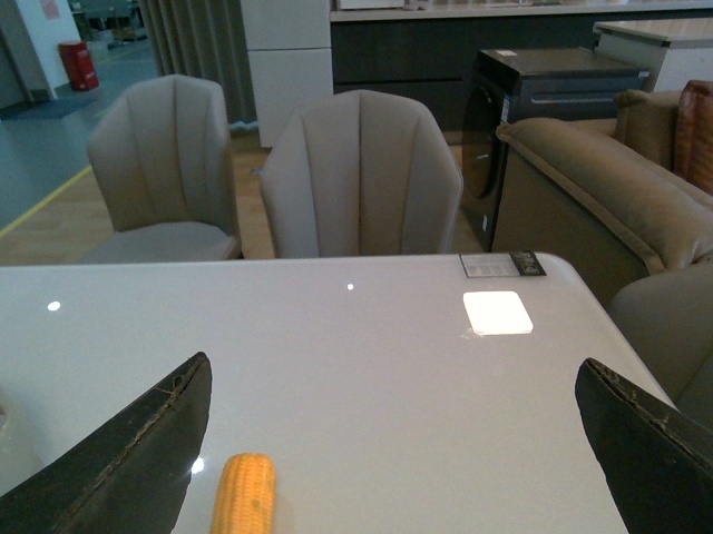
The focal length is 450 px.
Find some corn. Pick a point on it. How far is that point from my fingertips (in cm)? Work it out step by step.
Where the fingertips would meet: at (391, 371), depth: about 10.0 cm
Corn: at (246, 490), depth: about 37.6 cm
Ahead = object depth - fingertip depth = 37.6 - 10.0 = 27.6 cm
Right of the fingertips: about -10.2 cm
Down from the fingertips: about 16.4 cm
Straight-line distance = sqrt(ahead^2 + right^2 + down^2) = sqrt(27.6^2 + (-10.2)^2 + 16.4^2) = 33.7 cm
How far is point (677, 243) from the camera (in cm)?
98.2
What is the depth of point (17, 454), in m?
0.435
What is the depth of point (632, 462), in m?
0.082
